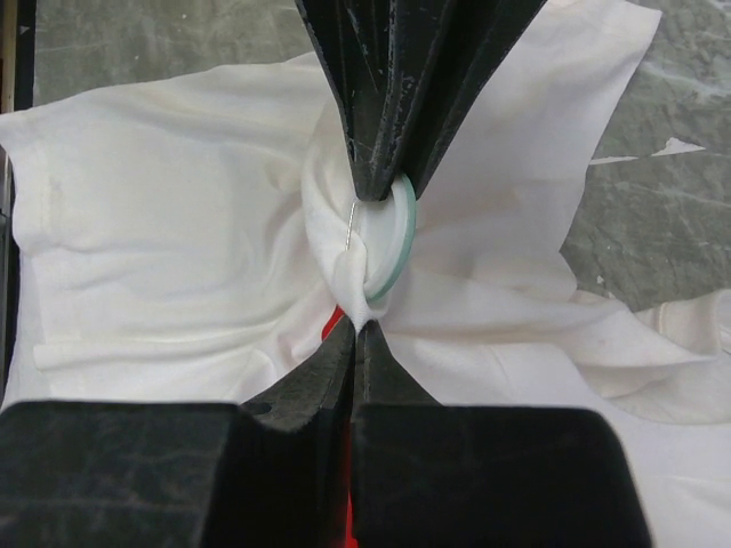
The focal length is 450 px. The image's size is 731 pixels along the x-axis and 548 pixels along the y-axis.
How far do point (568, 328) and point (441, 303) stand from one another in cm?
5.6

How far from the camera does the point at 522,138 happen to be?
0.871 ft

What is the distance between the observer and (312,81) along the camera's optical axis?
0.286 meters

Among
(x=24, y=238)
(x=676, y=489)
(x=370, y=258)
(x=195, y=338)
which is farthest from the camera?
(x=24, y=238)

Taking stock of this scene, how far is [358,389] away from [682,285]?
236 mm

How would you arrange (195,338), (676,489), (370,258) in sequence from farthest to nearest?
(195,338)
(676,489)
(370,258)

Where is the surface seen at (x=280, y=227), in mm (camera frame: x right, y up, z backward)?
(-56, 26, -268)

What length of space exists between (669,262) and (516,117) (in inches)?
4.72

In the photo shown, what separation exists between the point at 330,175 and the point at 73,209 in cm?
23.1

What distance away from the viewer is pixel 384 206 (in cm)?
13.4

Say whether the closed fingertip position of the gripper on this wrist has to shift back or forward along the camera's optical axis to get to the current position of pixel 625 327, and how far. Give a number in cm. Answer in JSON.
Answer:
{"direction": "forward", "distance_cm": 3.7}

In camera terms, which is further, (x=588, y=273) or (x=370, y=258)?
(x=588, y=273)

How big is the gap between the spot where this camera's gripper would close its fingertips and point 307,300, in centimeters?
10.7

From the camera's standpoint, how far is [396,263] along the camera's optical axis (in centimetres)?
13.1

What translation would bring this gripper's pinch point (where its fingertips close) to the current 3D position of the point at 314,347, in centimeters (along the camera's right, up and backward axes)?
(-2.7, -2.3, -9.6)

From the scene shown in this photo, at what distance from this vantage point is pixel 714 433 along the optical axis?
0.217 meters

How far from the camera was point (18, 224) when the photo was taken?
293mm

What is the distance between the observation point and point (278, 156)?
0.910 ft

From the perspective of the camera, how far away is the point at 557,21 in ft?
0.899

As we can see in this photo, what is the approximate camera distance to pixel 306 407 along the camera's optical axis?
7.7 centimetres

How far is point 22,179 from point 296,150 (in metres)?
0.197

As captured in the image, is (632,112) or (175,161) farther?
(175,161)

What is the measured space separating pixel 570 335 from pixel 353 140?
12.4 centimetres

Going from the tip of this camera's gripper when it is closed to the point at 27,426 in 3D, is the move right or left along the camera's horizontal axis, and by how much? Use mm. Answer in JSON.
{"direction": "left", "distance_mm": 21}

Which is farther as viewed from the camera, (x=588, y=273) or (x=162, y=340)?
(x=162, y=340)

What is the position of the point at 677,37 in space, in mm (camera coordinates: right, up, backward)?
(183, 141, -267)

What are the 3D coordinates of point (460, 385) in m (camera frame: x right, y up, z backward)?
(0.031, -0.041, -0.162)
